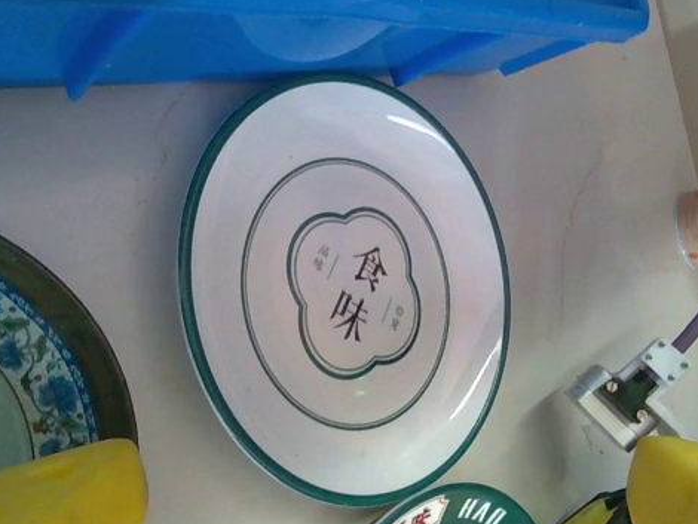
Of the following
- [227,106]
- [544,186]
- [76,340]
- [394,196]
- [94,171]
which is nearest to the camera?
[76,340]

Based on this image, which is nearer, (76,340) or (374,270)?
(76,340)

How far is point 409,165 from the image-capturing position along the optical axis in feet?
0.933

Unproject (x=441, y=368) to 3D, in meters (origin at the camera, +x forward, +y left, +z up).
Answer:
(0.283, -0.045, -0.052)

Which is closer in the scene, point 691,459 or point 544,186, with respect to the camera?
point 691,459

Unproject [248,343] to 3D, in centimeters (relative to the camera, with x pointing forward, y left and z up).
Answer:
(22.1, 3.7, -3.0)

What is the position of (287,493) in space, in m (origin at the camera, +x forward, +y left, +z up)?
(0.226, 0.023, -0.089)

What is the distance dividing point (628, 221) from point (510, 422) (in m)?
0.224

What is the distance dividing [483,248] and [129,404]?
19.1cm

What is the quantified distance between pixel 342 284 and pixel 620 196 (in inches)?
11.79

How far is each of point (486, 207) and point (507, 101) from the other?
0.323 ft

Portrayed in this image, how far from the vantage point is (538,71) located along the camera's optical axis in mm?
392

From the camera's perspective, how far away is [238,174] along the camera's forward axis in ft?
0.721

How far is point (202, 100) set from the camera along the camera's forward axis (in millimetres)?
225

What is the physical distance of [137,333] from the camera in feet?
0.651

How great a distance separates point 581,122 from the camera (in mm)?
424

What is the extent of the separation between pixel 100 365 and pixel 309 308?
0.087 m

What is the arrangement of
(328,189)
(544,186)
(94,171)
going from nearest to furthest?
(94,171)
(328,189)
(544,186)

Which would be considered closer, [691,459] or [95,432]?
[691,459]

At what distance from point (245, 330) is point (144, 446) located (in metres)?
0.052

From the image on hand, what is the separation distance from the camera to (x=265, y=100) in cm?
22.4

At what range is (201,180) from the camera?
0.663 feet

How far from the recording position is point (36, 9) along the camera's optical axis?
0.130m
